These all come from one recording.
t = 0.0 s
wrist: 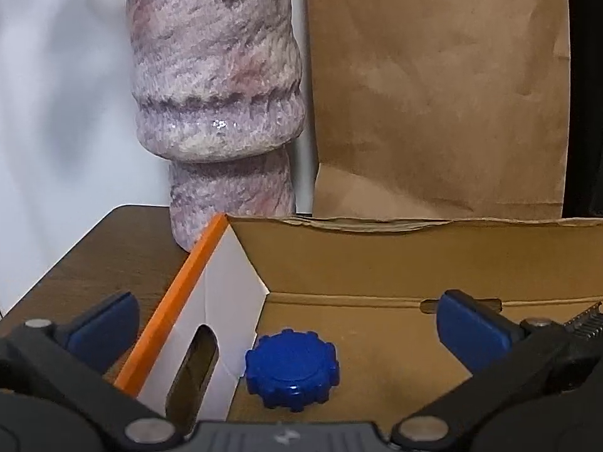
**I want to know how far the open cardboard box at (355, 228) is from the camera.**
Around 28.9 centimetres

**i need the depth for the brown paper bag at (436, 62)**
Around 31.9 centimetres

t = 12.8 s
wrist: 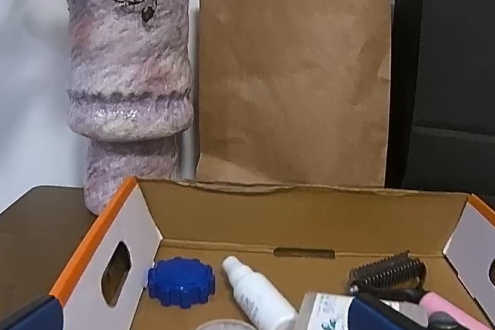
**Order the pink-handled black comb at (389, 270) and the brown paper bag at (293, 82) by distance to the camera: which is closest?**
The pink-handled black comb

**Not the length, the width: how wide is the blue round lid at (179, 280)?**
Around 5.4 centimetres

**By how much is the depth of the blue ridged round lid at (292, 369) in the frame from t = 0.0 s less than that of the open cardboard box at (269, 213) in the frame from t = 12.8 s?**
16.3 centimetres

